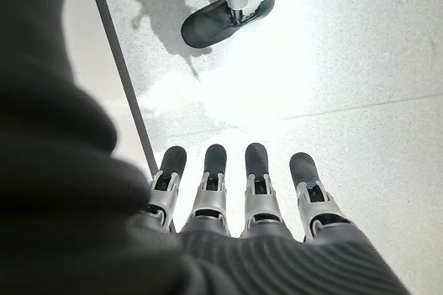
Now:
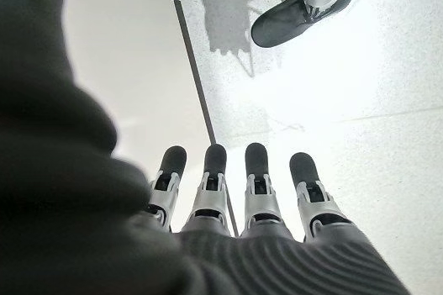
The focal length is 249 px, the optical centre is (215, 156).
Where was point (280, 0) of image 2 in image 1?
[208, 1]
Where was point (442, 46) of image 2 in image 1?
[351, 54]
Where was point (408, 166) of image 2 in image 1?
[327, 161]
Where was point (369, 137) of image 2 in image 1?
[294, 136]
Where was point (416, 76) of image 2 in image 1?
[330, 81]
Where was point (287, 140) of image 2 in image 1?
[222, 140]
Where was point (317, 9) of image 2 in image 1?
[240, 12]
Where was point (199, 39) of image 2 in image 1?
[127, 36]
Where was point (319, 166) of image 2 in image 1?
hidden
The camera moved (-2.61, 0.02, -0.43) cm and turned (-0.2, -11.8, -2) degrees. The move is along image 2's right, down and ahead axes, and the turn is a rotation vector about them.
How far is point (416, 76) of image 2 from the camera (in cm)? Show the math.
In image 1: (330, 81)
Lens distortion: small
Corrected for the turn = (330, 81) rotated by (0.2, 11.8, 2) degrees = (403, 76)
Disparity in x = 403 - 416 = -13 px
Pixels from centre = 403 - 215 = 188 px
Depth = (focal length * move right - pixels from centre * move ahead) / disparity = (249 * (-2.61) - 188 * (-0.43)) / (-13) = (-649.89 - (-80.84)) / (-13) = -569.05 / (-13) = 43.8 cm
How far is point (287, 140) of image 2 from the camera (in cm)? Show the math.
In image 1: (222, 140)
Lens distortion: small
Corrected for the turn = (222, 140) rotated by (0.2, 11.8, 2) degrees = (275, 140)
Disparity in x = 275 - 287 = -12 px
Pixels from centre = 275 - 215 = 60 px
Depth = (focal length * move right - pixels from centre * move ahead) / disparity = (249 * (-2.61) - 60 * (-0.43)) / (-12) = (-649.89 - (-25.8)) / (-12) = -624.09 / (-12) = 52.0 cm
